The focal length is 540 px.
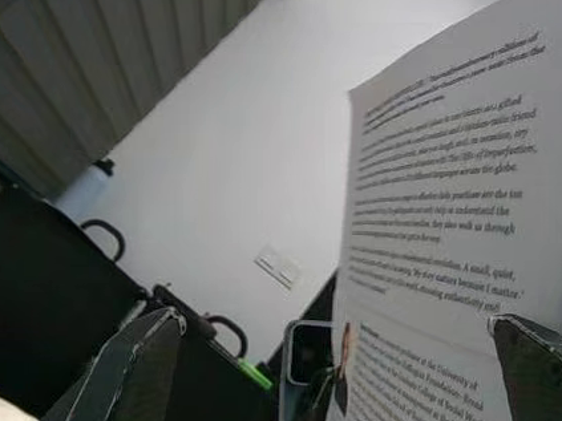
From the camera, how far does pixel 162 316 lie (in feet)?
0.336

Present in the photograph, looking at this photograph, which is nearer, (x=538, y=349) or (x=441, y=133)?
(x=538, y=349)

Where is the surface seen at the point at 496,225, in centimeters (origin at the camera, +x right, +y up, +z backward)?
(5.7, -0.4, -14.2)

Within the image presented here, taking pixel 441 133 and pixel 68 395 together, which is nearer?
pixel 68 395

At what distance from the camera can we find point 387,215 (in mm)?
231

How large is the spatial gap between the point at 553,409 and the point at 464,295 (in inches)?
2.65

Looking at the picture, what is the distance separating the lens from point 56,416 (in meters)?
0.074

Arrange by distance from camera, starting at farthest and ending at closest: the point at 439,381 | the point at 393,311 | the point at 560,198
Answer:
1. the point at 393,311
2. the point at 439,381
3. the point at 560,198

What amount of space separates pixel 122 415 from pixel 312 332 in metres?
0.236

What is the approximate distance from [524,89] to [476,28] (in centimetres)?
3.9

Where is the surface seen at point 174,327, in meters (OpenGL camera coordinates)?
(-0.021, -0.023, -0.107)

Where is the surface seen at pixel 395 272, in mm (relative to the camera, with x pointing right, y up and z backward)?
(44, -24, -210)

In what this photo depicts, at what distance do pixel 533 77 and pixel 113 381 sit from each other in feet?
0.388

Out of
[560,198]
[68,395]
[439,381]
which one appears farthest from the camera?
[439,381]

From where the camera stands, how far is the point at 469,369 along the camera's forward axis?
139mm

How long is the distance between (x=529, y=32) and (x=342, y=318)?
0.521 feet

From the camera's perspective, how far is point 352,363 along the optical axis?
0.756 ft

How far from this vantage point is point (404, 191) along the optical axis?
0.215 meters

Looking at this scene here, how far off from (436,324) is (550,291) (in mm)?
51

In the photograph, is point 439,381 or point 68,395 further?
point 439,381

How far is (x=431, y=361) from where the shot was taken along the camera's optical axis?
0.530 feet

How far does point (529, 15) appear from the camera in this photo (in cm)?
13.7

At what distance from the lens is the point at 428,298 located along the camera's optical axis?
6.88 inches
